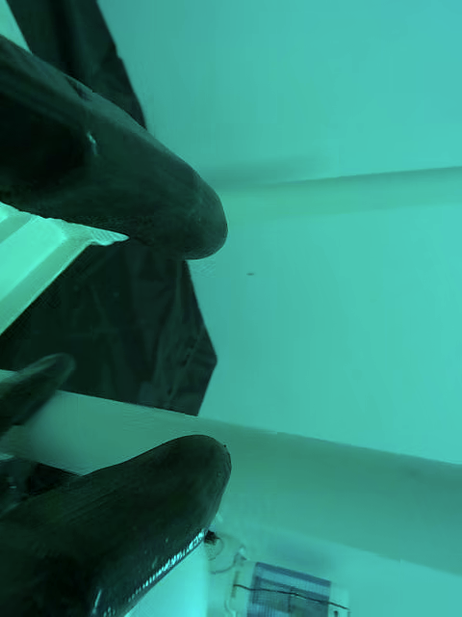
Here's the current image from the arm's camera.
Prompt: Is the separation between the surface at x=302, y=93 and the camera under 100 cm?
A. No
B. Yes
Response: B.

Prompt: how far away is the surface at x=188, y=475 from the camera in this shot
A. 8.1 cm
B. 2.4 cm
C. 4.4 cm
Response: A.

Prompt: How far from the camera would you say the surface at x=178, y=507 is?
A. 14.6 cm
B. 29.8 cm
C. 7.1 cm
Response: C.

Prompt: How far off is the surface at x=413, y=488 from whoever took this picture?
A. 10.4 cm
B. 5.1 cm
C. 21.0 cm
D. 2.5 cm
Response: A.

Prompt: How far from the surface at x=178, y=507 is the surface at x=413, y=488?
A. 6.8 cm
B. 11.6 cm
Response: A.

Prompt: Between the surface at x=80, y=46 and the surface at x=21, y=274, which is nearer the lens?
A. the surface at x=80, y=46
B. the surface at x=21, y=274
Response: B.

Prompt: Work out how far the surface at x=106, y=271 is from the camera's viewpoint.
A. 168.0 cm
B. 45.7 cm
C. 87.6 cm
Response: B.

